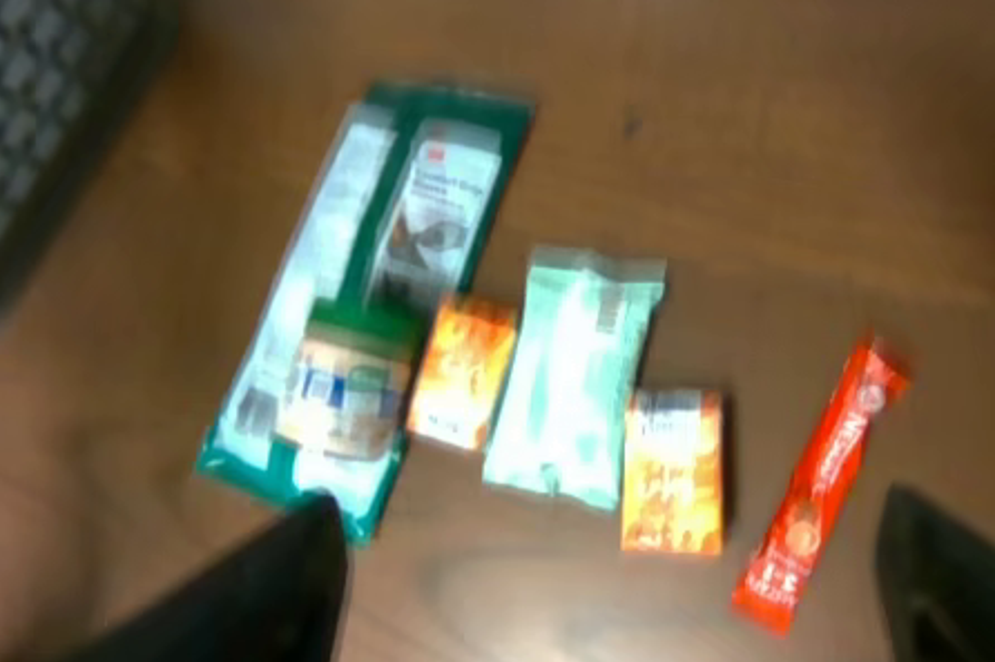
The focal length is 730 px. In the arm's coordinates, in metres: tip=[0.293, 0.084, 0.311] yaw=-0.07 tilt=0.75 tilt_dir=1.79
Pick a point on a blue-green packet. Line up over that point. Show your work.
Blue-green packet: pixel (594, 295)
Spot straight below the gripper: (754, 512)
Offset right in the image ≈ -0.086 m
Offset up in the image ≈ 0.122 m
Image right, in the arm's axes = (cos(yaw), sin(yaw)) = (cos(-0.07), sin(-0.07)) = (0.998, -0.070)
Image up, in the arm's axes = (-sin(yaw), cos(yaw)) = (0.070, 0.998)
Move = offset right · image right + offset up · image up = -0.086 · (0.998, -0.070) + 0.122 · (0.070, 0.998) = (-0.077, 0.128) m
Target = tip + move = (0.293, 0.084) + (-0.077, 0.128) = (0.216, 0.212) m
Distance to move = √((-0.077)² + 0.128²) = 0.149 m
Already lined up (within 0.02 m)? 0.149 ≥ 0.02, so no
